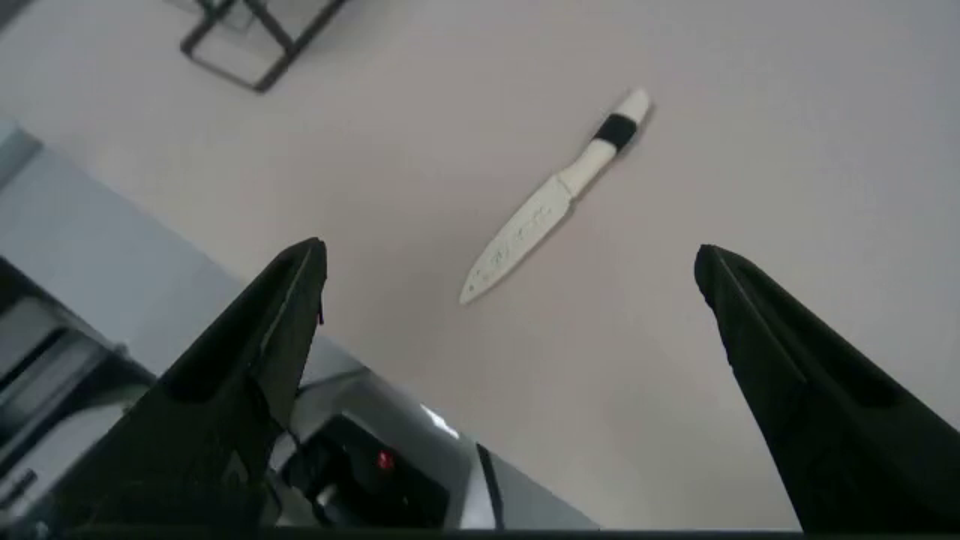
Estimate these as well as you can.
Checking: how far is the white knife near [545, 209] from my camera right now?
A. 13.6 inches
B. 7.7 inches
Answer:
A. 13.6 inches
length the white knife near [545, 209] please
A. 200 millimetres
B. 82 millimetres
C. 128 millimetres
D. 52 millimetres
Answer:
A. 200 millimetres
